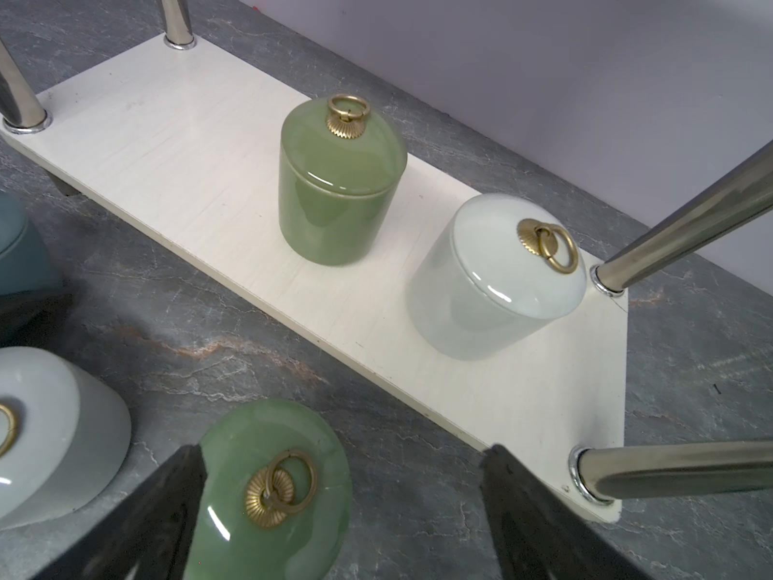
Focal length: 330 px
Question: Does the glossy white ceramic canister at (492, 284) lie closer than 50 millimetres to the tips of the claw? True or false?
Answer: false

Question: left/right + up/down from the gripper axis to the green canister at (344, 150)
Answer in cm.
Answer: right: 0.1 and up: 6.9

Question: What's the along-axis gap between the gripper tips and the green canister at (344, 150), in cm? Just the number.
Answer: 12.3

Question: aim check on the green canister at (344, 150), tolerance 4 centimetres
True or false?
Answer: false

